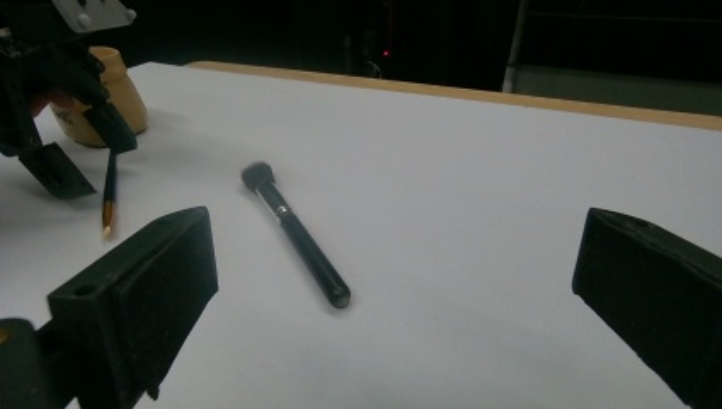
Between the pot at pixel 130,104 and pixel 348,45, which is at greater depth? pixel 348,45
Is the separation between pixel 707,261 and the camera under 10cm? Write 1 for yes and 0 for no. 1
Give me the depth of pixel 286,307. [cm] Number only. 18.4
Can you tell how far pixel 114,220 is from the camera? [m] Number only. 0.255
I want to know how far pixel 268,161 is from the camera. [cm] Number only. 31.3
